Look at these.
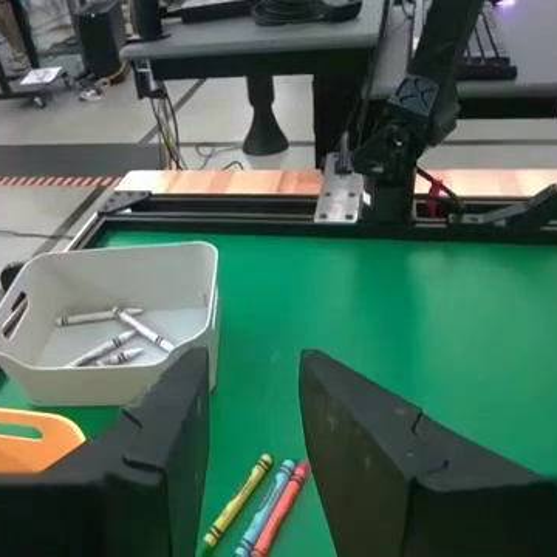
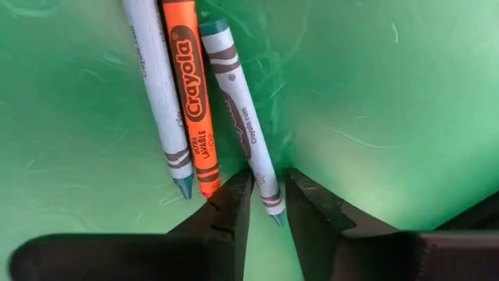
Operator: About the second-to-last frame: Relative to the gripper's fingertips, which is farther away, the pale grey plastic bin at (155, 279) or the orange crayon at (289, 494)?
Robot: pale grey plastic bin
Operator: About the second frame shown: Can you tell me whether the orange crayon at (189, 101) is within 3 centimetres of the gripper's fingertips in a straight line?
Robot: Nope
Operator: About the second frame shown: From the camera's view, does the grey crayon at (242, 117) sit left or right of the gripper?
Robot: left
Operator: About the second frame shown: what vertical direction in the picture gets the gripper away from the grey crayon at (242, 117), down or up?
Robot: down
